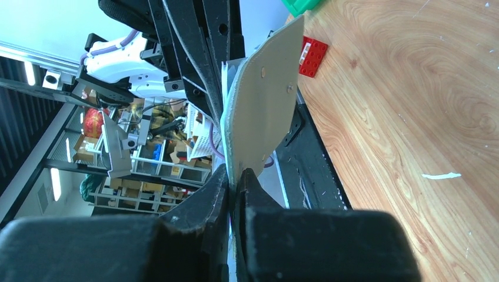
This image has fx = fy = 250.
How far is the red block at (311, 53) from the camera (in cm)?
42.6
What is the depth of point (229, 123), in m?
0.116
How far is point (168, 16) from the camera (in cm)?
18.5
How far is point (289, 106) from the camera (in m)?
0.185
